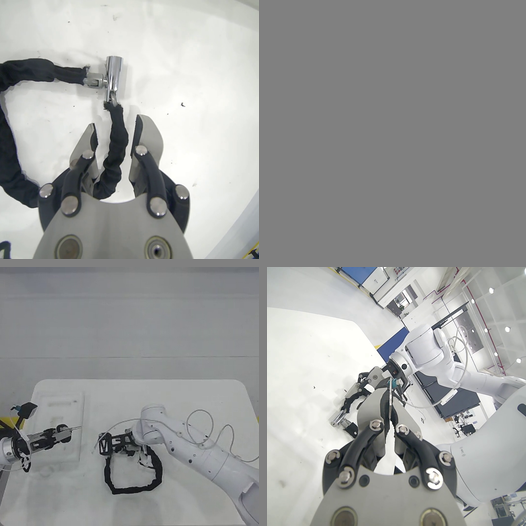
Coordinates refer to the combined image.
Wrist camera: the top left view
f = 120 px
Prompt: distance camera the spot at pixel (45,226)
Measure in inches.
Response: Approximately 2.1 in.

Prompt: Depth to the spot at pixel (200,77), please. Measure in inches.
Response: It's about 6.1 in away.

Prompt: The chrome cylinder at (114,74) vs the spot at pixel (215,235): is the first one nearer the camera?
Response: Yes

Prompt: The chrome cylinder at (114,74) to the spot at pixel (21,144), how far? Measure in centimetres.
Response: I get 16.2 cm.

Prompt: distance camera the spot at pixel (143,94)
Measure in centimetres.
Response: That's 15.1 cm.

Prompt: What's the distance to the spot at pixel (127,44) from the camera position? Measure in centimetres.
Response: Depth: 12.7 cm.

